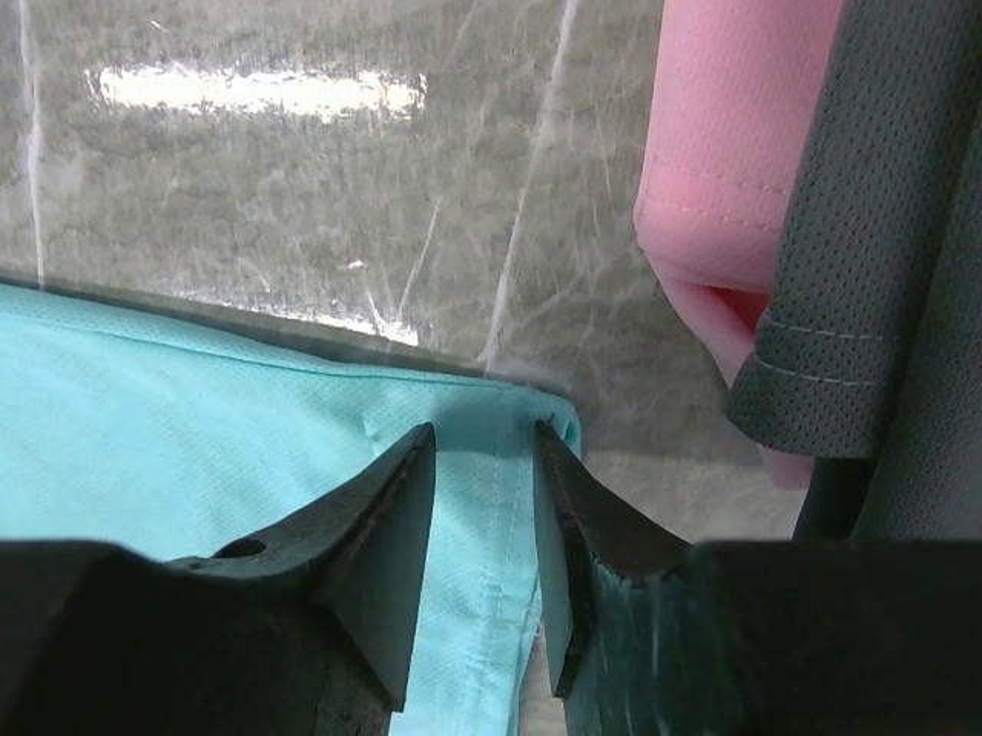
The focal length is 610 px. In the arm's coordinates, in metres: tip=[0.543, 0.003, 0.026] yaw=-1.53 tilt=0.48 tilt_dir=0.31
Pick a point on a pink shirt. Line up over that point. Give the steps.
Pink shirt: at (721, 138)
Going straight down, the gripper lands at: (485, 427)
Offset right in the image ≈ 0.045 m
Offset up in the image ≈ 0.071 m
Image right, in the arm's axes = (cos(yaw), sin(yaw)) = (cos(-1.53), sin(-1.53)) = (0.041, -0.999)
Image up, in the arm's axes = (-sin(yaw), cos(yaw)) = (0.999, 0.041)
Move = offset right × image right + offset up × image up = 0.045 × (0.041, -0.999) + 0.071 × (0.999, 0.041) = (0.073, -0.042) m
Target = tip + move = (0.543, 0.003) + (0.073, -0.042) = (0.616, -0.039) m
Distance to move = √(0.073² + (-0.042)²) = 0.084 m
Already lined up (within 0.02 m)? 0.084 ≥ 0.02, so no
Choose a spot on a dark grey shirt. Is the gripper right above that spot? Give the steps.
Dark grey shirt: at (875, 261)
Going straight down, the gripper lands at: (485, 427)
Offset right in the image ≈ 0.061 m
Offset up in the image ≈ 0.058 m
Image right, in the arm's axes = (cos(yaw), sin(yaw)) = (cos(-1.53), sin(-1.53)) = (0.041, -0.999)
Image up, in the arm's axes = (-sin(yaw), cos(yaw)) = (0.999, 0.041)
Move = offset right × image right + offset up × image up = 0.061 × (0.041, -0.999) + 0.058 × (0.999, 0.041) = (0.060, -0.059) m
Target = tip + move = (0.543, 0.003) + (0.060, -0.059) = (0.603, -0.056) m
Distance to move = √(0.060² + (-0.059)²) = 0.084 m
Lined up (within 0.02 m)? 0.084 ≥ 0.02, so no
